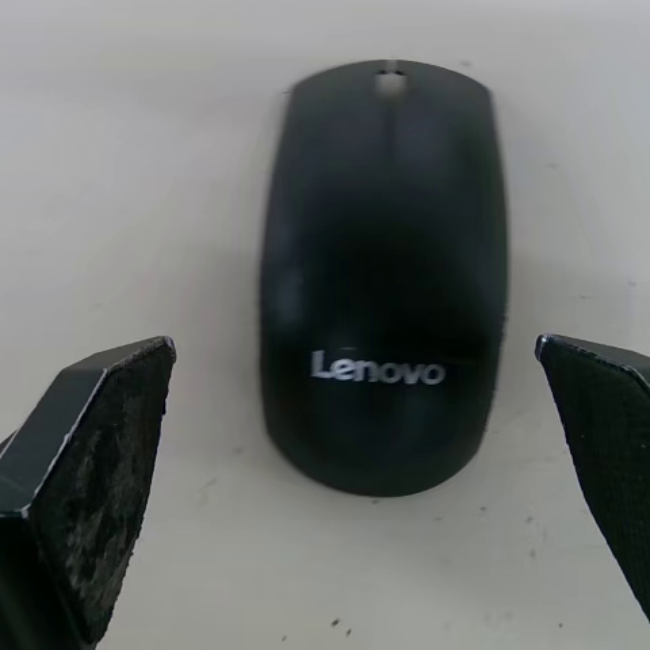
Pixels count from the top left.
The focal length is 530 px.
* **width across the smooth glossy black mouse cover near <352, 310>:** 5.4cm
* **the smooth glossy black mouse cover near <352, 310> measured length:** 10.6cm
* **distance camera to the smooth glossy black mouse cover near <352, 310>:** 10.8cm
